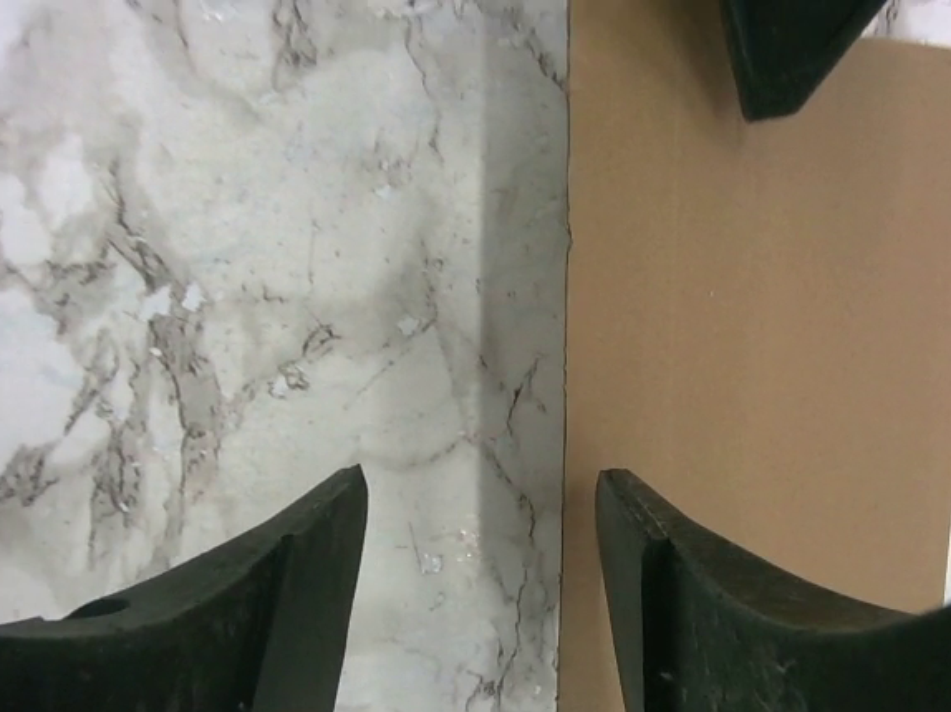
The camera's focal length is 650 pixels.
Q1. Are the gripper fingertips closer than 6.2 in to the plain brown cardboard paper box at pixel (769, 274)?
A1. Yes

